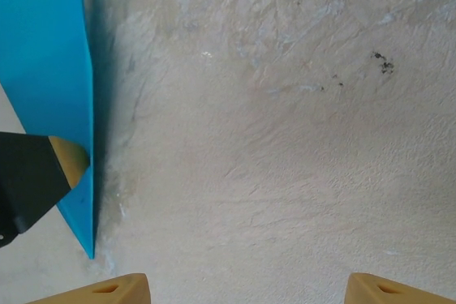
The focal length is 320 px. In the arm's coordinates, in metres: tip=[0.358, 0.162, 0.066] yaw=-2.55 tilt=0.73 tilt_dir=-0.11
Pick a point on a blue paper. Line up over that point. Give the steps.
Blue paper: pixel (39, 57)
Going straight down, the gripper lands at: (319, 249)
Offset right in the image ~ -0.200 m
Offset up in the image ~ 0.114 m
Image right, in the arm's axes = (cos(yaw), sin(yaw)) = (cos(-2.55), sin(-2.55)) = (-0.830, -0.558)
Image up, in the arm's axes = (-sin(yaw), cos(yaw)) = (0.558, -0.830)
Move = offset right * image right + offset up * image up = -0.200 * (-0.830, -0.558) + 0.114 * (0.558, -0.830) = (0.230, 0.017) m
Goal = tip + move = (0.358, 0.162) + (0.230, 0.017) = (0.588, 0.179) m
Length of the move = sqrt(0.230**2 + 0.017**2) = 0.231 m
Lined up before the move (within 0.02 m)? 0.231 >= 0.02, so no
